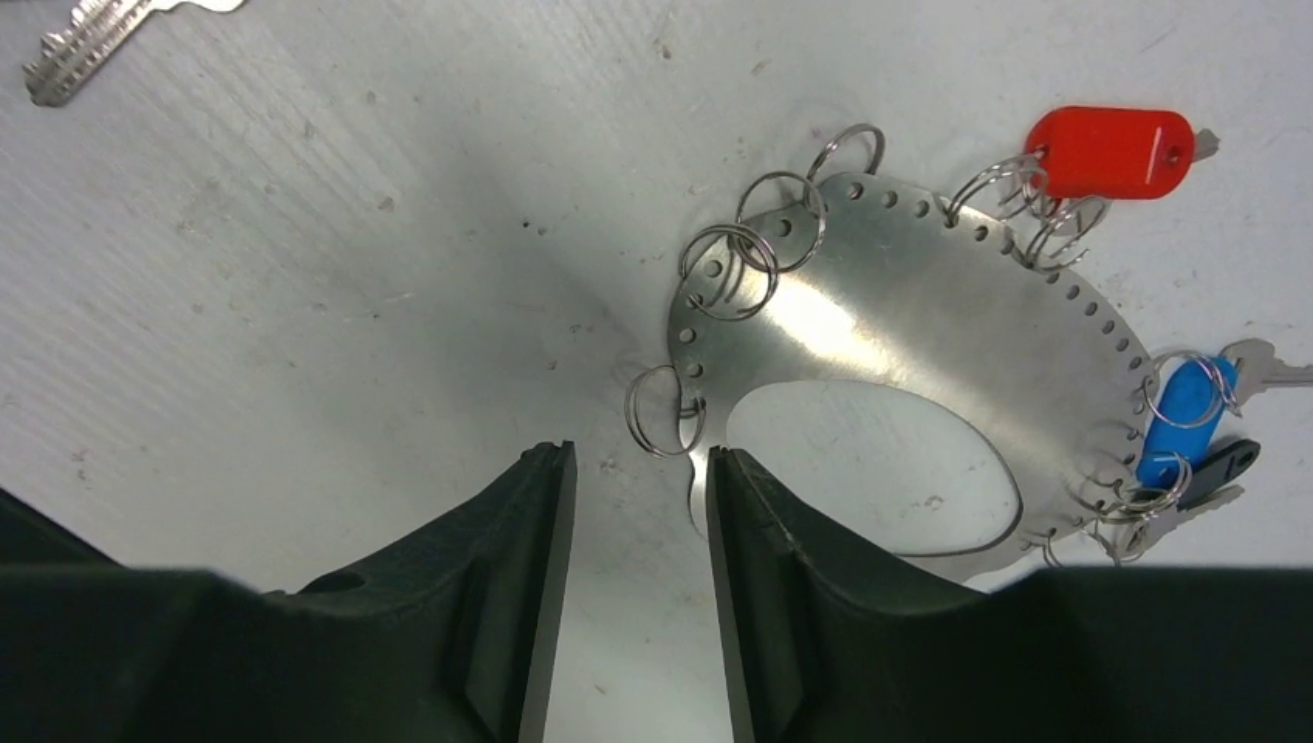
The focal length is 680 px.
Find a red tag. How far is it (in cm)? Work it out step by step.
Pixel: (1114, 154)
Edges: (1108, 197), (1111, 108)
Apparent span = sqrt((1111 - 1108)^2 + (197 - 108)^2) = 89 px
Physical span ≈ 2.2 cm
Depth = focal length * physical span / apparent span = 680 * 2.2 / 89 = 16.8 cm
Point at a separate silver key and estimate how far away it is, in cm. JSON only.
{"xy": [1265, 372], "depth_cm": 21.9}
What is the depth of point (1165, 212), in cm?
18.5
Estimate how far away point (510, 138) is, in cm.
14.0
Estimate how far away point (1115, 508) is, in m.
0.229
